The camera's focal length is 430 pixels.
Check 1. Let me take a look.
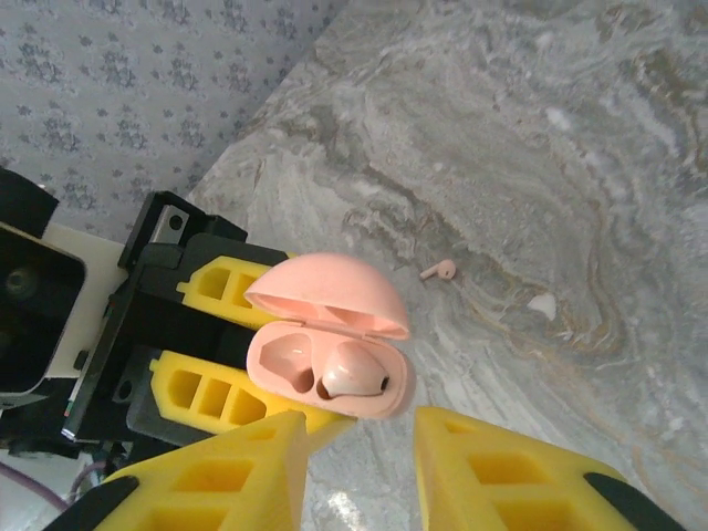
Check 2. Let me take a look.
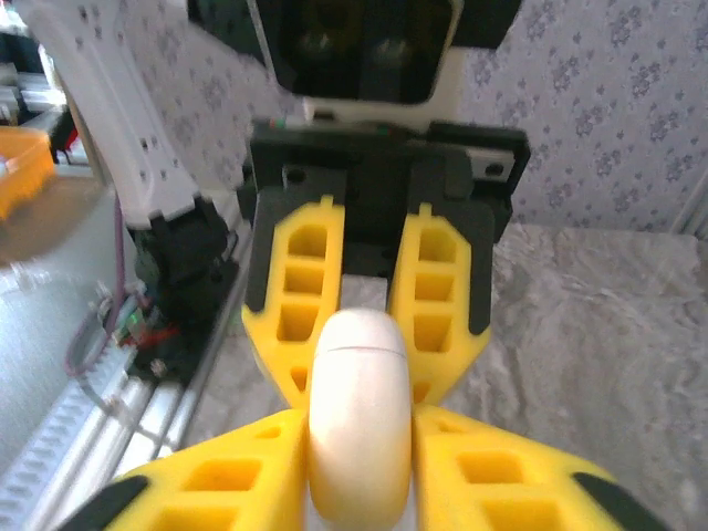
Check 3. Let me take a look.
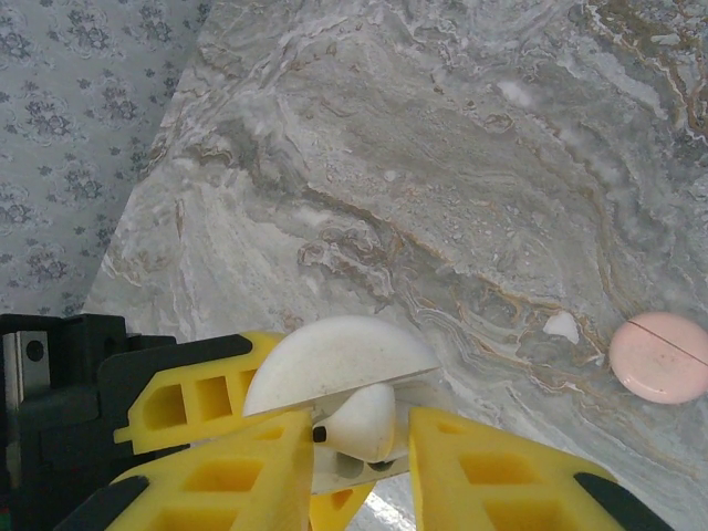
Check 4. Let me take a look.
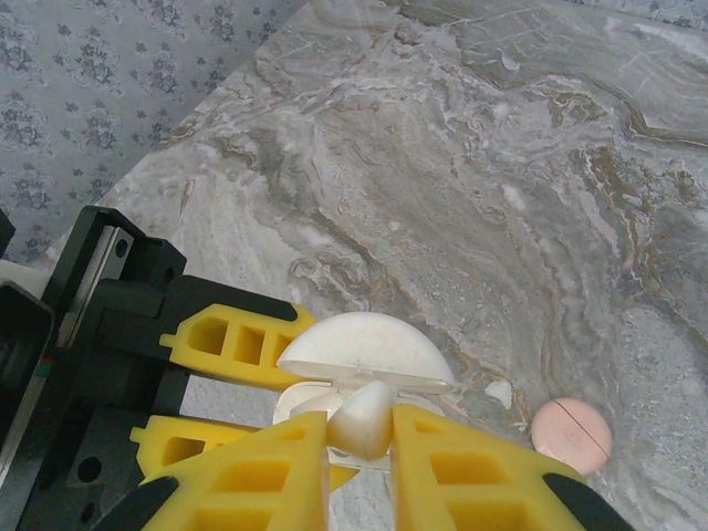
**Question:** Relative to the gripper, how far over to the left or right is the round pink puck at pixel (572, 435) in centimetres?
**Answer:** Estimate: 14.4 cm to the right.

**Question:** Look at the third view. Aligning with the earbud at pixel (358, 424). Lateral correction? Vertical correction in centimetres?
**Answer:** 0.0 cm to the left and 0.4 cm up should do it.

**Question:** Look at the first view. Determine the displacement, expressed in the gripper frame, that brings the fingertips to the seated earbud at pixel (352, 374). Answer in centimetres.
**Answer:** Approximately 0.2 cm to the left, 0.2 cm up and 1.6 cm forward.

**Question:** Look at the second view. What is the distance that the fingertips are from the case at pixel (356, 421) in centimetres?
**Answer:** 1.4 cm in a straight line.

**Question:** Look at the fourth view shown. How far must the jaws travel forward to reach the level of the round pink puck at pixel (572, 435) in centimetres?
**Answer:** The round pink puck at pixel (572, 435): 14.1 cm.

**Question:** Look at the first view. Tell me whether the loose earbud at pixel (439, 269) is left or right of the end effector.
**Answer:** Right, judging by the image.

